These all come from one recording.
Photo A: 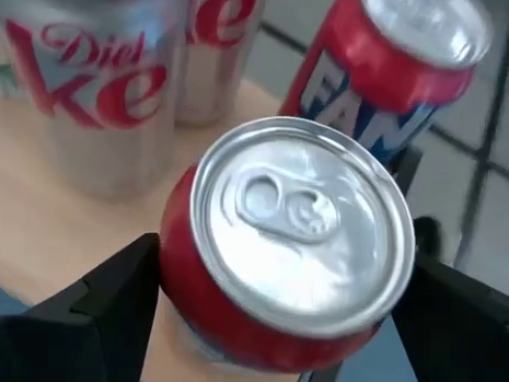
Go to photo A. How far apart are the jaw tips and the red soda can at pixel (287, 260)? 34 mm
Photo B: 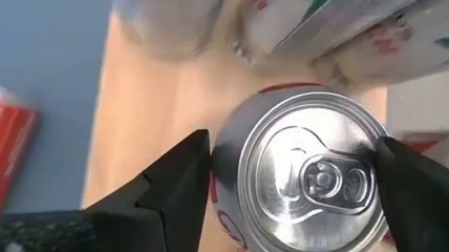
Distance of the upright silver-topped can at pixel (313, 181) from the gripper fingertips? 13 mm
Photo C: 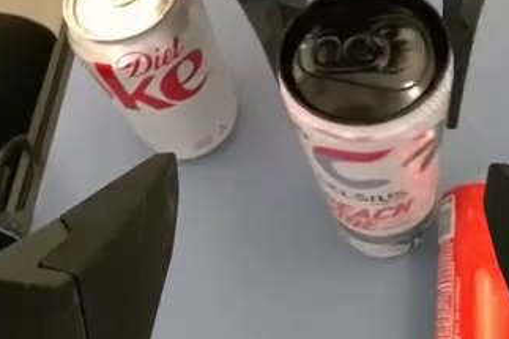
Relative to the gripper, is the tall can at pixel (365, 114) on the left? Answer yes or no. No
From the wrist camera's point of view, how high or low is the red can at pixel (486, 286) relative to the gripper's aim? Down 95 mm
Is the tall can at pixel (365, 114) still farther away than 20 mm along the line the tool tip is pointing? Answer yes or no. Yes
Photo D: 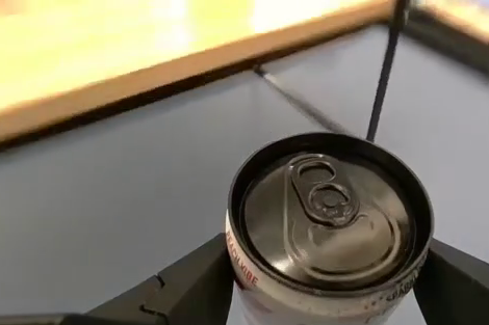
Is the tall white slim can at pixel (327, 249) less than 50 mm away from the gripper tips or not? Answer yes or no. Yes
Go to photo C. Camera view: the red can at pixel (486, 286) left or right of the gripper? Right
